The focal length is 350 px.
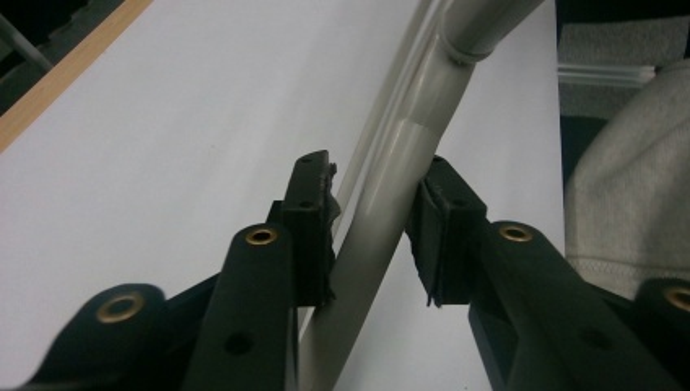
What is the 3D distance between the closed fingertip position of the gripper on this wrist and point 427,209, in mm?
23

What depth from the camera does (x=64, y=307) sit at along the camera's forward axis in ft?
0.800

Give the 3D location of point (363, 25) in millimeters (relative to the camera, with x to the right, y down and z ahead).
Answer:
(20, -180, 372)

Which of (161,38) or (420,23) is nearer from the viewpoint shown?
(420,23)

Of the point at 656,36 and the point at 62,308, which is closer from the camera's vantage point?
the point at 62,308

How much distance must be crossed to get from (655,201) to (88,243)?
1.350ft

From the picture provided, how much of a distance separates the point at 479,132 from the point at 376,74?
0.370ft

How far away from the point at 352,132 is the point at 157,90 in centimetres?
22.6

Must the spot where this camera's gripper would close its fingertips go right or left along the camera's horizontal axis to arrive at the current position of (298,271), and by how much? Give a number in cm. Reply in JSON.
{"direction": "left", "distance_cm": 2.1}

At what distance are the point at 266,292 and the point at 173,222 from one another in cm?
23.7

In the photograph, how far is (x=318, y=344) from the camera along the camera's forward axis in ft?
0.328

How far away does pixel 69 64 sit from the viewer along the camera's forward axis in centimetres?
47.2

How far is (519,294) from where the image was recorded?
0.062m

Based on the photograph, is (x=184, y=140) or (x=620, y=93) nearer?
(x=184, y=140)

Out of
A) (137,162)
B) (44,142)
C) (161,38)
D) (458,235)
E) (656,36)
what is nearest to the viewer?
(458,235)

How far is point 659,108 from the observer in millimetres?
283

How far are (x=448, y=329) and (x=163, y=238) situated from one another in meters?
0.208

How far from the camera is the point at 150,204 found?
28.2 cm

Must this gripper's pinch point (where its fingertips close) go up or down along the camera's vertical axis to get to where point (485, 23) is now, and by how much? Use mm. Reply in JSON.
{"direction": "up", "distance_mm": 40}

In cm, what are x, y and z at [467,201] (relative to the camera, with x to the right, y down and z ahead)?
(2.9, 0.1, 8.4)

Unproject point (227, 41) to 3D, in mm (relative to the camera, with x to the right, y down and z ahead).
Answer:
(-134, -175, 400)

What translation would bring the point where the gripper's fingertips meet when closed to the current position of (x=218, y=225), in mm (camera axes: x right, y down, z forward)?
(-103, 20, 149)

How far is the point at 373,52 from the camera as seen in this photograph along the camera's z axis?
0.343 meters

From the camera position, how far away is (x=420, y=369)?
187 millimetres

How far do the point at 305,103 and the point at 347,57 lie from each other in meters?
0.070

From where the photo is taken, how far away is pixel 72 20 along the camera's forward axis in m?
2.051

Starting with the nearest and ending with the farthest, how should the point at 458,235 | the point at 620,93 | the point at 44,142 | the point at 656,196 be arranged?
the point at 458,235
the point at 656,196
the point at 44,142
the point at 620,93
